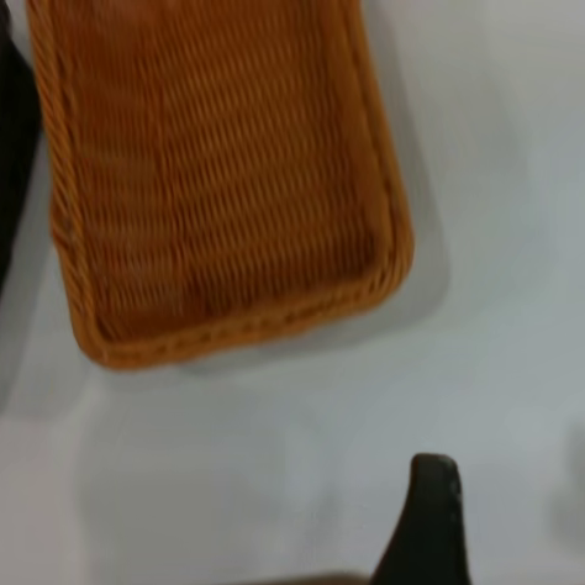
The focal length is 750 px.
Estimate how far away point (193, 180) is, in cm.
51.4
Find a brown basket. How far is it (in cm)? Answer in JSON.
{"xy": [230, 212], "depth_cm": 50.1}
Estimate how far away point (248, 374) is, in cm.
48.7
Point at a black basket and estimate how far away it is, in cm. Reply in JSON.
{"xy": [5, 93], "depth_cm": 49.5}
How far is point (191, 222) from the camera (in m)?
0.507
